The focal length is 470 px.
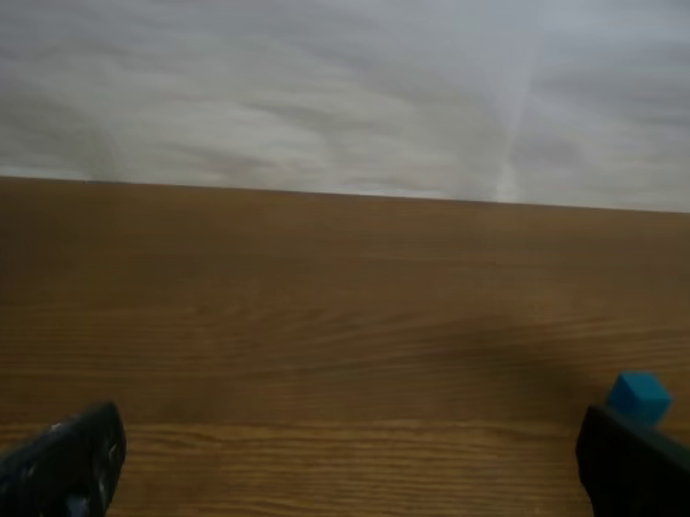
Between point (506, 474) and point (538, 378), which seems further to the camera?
point (538, 378)

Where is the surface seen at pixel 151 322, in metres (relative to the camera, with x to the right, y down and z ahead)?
(-0.159, 0.053, 0.385)

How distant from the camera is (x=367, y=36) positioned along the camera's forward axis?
54.6 centimetres

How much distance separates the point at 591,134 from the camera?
0.620m

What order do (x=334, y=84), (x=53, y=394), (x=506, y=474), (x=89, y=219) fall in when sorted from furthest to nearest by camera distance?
1. (x=334, y=84)
2. (x=89, y=219)
3. (x=53, y=394)
4. (x=506, y=474)

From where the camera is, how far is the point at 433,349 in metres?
0.384

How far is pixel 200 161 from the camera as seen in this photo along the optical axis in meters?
0.610

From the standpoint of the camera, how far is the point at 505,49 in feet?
1.840

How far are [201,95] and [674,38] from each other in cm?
58.1

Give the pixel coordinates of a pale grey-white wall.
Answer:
(259,86)

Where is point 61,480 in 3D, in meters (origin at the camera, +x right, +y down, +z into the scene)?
(-0.050, 0.039, 0.081)

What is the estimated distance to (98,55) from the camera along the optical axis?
53.8 centimetres

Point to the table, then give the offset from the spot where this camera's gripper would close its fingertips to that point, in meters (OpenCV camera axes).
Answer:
(259, 316), offset (-0.075, 0.014, 0.307)

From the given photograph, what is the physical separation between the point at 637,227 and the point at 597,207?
0.218ft

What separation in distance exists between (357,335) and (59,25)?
1.576 feet

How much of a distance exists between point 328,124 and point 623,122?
1.287 ft

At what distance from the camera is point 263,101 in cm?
57.7

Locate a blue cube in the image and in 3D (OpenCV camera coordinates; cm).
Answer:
(640, 395), at (20.6, 9.6, 32.0)

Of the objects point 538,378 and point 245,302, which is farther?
point 245,302

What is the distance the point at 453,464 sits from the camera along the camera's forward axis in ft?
0.963
